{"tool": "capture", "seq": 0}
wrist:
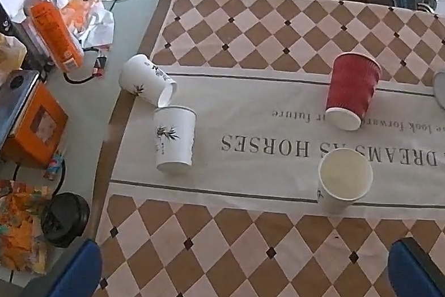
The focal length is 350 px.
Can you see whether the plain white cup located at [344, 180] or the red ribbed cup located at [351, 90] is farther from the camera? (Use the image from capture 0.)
the red ribbed cup

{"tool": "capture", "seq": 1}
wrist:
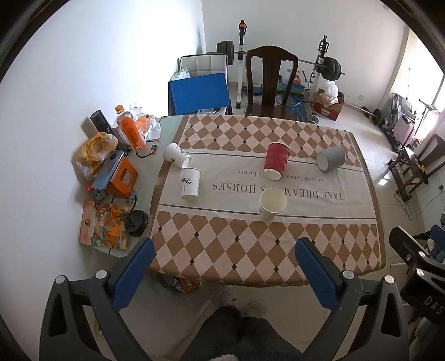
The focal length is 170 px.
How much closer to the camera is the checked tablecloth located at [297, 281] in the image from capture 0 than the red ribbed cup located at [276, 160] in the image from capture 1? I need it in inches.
3.2 in

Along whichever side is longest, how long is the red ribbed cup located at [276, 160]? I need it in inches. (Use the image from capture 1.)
5.2 in

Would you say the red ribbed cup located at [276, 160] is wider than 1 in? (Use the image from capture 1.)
yes

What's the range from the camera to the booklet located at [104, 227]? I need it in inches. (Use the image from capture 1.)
17.9 in

